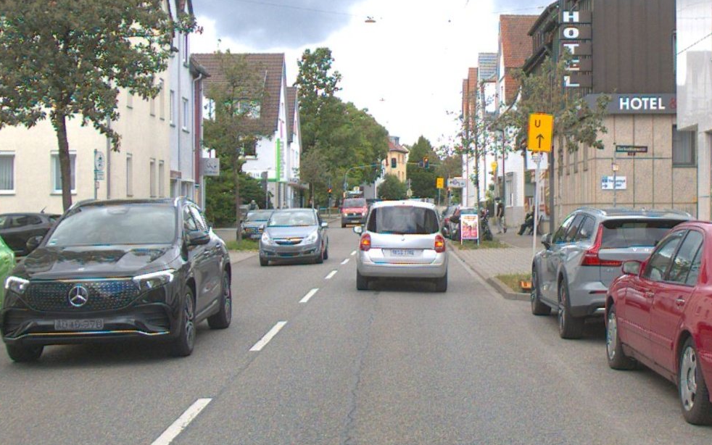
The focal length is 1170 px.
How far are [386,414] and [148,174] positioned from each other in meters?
35.5

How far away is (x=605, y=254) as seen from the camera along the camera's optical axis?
42.2 ft

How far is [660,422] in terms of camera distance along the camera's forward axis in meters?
8.51

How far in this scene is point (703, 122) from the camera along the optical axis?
80.8 feet

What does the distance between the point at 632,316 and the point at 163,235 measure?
6.31 metres

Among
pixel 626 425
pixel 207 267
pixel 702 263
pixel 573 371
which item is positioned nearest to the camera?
pixel 626 425

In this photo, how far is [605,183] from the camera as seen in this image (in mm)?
38160

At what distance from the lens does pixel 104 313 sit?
12.1m

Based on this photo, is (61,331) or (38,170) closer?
(61,331)

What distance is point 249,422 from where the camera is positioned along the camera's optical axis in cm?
841

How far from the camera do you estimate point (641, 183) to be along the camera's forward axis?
38.1m

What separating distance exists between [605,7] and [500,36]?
34616mm

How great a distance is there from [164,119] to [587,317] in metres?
35.0

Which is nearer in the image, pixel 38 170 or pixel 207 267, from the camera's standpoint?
pixel 207 267

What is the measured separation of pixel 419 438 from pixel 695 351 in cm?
214

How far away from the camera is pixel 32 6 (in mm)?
19829

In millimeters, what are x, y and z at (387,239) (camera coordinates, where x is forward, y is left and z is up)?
(20296, -546, -286)

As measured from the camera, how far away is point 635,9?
38.1m

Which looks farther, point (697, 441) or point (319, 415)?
point (319, 415)

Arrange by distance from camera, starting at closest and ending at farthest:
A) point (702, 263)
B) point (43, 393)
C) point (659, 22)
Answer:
point (702, 263) < point (43, 393) < point (659, 22)

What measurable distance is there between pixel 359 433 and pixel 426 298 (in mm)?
12207

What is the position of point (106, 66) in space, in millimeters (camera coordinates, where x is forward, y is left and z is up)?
(21952, 4601, 2755)

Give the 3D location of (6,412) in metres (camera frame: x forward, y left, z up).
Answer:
(9.28, 2.69, -1.40)
